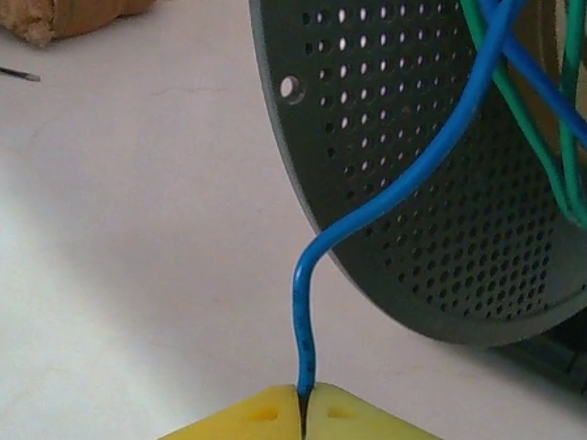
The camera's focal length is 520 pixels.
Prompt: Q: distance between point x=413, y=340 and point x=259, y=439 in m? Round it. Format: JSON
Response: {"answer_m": 0.35}

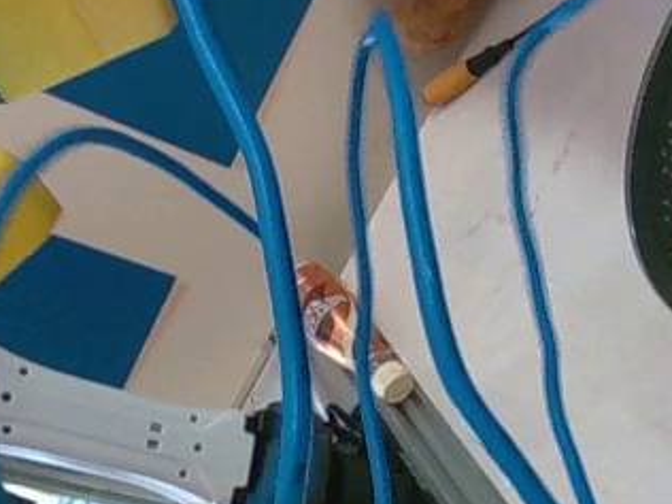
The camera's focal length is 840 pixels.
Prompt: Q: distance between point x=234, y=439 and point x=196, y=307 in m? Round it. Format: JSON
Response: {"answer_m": 0.35}

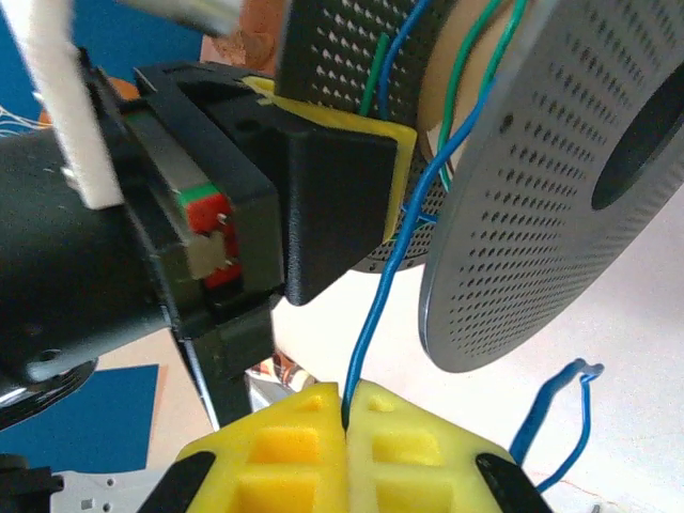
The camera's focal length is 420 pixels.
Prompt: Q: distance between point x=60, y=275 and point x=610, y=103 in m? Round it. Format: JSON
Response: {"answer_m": 0.13}

